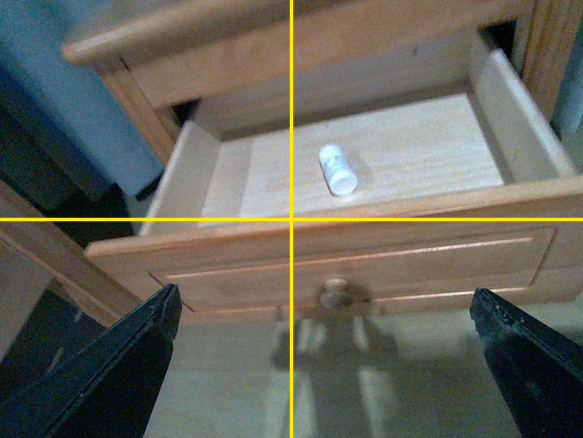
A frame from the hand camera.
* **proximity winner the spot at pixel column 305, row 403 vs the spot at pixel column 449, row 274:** The spot at pixel column 449, row 274
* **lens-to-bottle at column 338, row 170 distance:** 380 mm
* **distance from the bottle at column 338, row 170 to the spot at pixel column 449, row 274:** 158 mm
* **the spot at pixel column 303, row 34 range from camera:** 329 mm
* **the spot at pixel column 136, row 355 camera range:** 78 mm
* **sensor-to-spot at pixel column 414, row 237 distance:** 241 mm
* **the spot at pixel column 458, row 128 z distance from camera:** 399 mm
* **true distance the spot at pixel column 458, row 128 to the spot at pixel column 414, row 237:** 220 mm
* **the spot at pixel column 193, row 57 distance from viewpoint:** 353 mm
